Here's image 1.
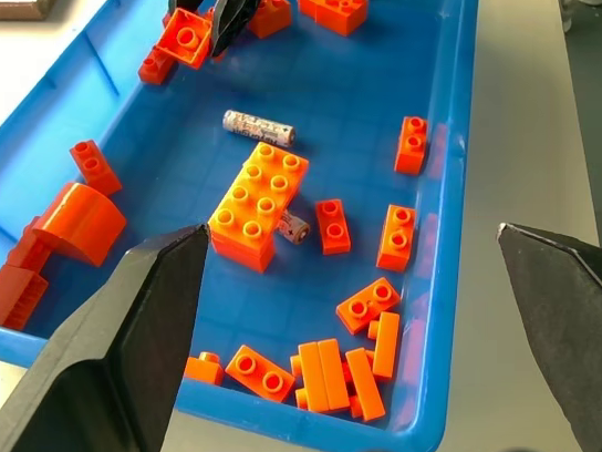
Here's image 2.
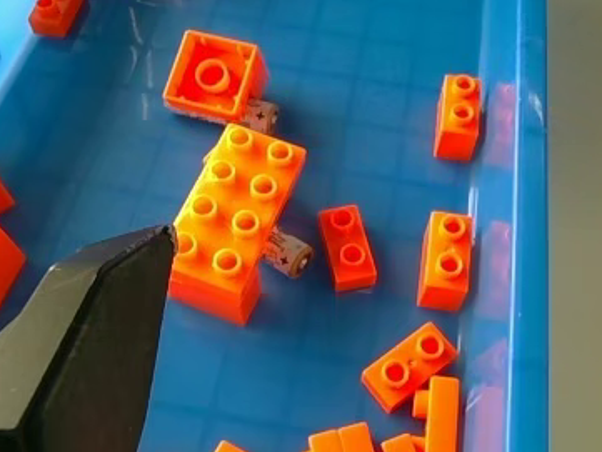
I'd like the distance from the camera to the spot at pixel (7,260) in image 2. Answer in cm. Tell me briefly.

22.6 cm.

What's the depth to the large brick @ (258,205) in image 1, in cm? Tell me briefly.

The large brick @ (258,205) in image 1 sits about 21.5 cm away.

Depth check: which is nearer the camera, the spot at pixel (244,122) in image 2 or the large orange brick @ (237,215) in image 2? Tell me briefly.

It looks like the large orange brick @ (237,215) in image 2 is nearer.

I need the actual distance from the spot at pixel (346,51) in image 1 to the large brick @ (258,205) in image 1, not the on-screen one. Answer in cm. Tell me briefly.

Close to 16.5 cm.

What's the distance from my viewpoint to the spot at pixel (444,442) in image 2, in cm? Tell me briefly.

Depth: 19.0 cm.

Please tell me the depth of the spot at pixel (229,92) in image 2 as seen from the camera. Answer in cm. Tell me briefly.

Its depth is about 25.1 cm.

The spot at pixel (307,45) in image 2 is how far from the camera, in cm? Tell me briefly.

Approximately 29.2 cm.

